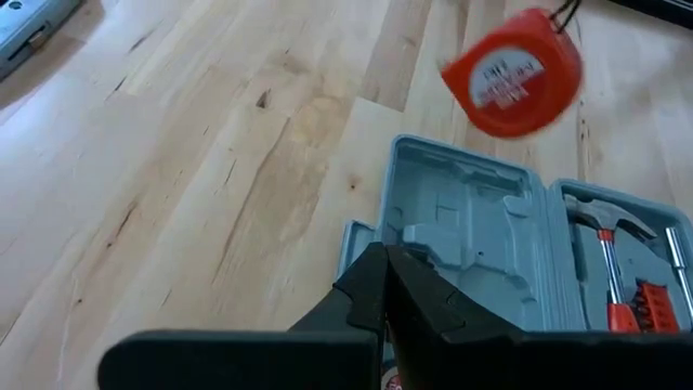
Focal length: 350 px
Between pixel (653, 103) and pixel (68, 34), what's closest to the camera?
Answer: pixel (68, 34)
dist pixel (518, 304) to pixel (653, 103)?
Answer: 32.5 centimeters
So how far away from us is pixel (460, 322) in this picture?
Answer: 6.0 centimeters
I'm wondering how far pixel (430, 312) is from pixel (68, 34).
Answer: 35.5 centimeters
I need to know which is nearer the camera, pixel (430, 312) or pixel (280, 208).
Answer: pixel (430, 312)
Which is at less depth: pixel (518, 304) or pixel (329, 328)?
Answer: pixel (329, 328)
